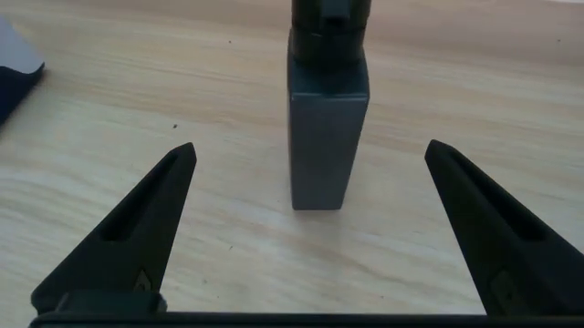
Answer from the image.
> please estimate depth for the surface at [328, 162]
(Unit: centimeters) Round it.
15 cm
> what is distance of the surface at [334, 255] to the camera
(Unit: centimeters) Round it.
18 cm
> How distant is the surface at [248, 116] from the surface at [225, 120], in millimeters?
20 mm
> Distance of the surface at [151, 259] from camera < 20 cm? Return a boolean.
true
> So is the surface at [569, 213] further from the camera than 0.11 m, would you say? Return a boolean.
true
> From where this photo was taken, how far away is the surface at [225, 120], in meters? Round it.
0.25 m
